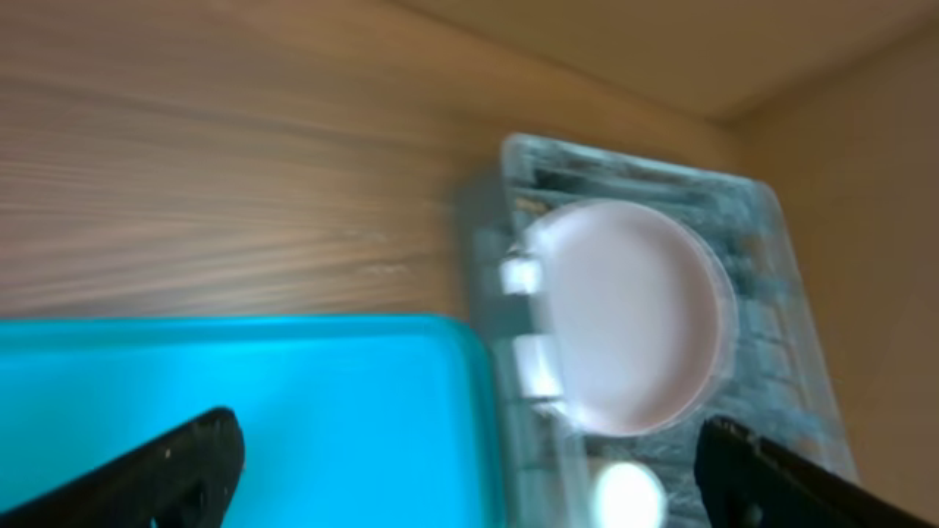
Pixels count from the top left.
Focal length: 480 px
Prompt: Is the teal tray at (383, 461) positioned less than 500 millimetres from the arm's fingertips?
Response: Yes.

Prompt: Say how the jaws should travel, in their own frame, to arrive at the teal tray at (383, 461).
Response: Left 69 millimetres / down 233 millimetres / forward 199 millimetres.

